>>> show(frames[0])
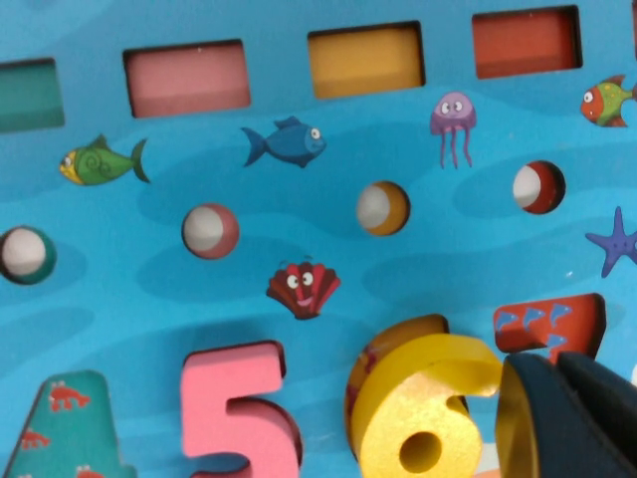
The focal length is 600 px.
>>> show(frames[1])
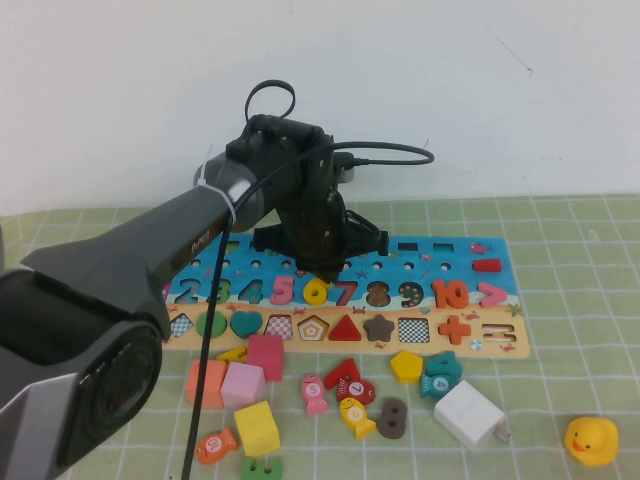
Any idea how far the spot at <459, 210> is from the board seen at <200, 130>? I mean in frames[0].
0.064 m.

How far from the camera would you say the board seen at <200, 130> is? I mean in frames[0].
0.137 m.

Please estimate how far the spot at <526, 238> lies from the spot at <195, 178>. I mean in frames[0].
0.081 m.

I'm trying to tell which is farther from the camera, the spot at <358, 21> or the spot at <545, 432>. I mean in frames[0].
The spot at <358, 21>.

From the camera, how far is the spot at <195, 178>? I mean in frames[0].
0.138 m.

